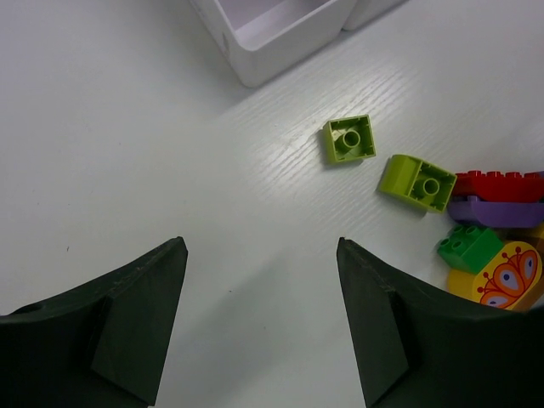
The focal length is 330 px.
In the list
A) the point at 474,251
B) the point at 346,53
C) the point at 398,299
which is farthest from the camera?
the point at 346,53

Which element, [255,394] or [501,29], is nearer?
[255,394]

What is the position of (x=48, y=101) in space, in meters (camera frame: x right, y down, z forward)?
(-0.171, -0.077, 0.249)

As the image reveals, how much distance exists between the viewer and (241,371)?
0.851 feet

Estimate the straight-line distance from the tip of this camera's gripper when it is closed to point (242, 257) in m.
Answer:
0.115

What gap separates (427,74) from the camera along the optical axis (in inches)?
10.86

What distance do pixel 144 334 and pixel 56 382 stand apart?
0.039m

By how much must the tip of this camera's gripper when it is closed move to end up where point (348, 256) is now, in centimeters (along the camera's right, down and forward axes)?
(3.5, 0.1, -2.2)

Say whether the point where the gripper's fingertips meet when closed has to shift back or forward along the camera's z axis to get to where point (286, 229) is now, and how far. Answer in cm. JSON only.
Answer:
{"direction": "forward", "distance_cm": 11.5}

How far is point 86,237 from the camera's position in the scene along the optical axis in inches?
9.84

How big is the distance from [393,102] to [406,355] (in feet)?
0.792

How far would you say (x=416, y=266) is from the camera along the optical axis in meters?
0.273

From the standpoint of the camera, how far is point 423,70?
0.276 metres

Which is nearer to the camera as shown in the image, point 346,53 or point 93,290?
point 93,290

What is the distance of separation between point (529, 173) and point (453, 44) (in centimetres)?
12.2

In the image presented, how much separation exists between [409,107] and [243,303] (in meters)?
0.209

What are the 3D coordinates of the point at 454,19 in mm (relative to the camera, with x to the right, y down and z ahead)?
(151, -156, 278)

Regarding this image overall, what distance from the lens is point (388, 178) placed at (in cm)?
26.2

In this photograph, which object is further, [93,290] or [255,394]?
[255,394]

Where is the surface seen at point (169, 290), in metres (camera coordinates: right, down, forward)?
(-0.041, 0.033, 0.129)

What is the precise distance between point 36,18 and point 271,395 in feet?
1.118

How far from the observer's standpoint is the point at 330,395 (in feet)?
0.870

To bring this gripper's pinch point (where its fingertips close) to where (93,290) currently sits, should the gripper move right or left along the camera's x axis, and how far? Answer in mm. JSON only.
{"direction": "left", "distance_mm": 42}

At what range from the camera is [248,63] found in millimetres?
211

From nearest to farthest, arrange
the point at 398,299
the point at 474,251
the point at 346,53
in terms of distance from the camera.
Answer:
the point at 398,299 → the point at 474,251 → the point at 346,53

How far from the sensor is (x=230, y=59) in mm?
237

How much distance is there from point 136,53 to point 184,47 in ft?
0.121
